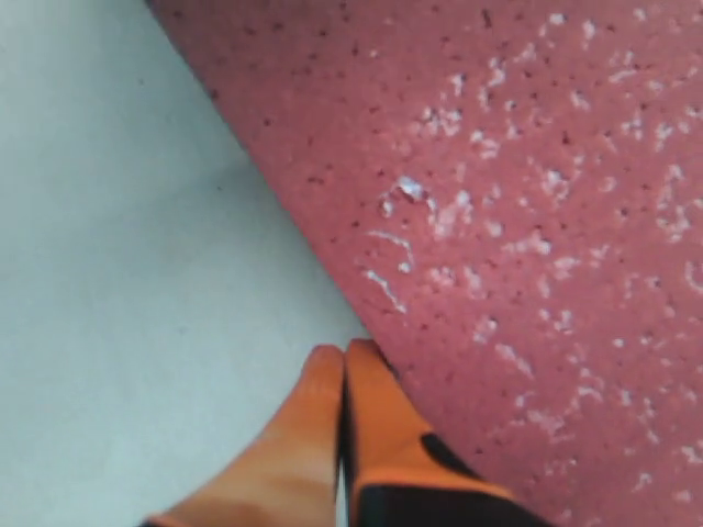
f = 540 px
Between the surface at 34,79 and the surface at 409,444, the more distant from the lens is the surface at 34,79.
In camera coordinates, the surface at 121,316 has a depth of 14.7 cm.
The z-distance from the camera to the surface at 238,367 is 14.9 cm.
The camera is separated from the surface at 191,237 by 14.6 cm.
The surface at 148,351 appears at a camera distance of 14.8 cm.
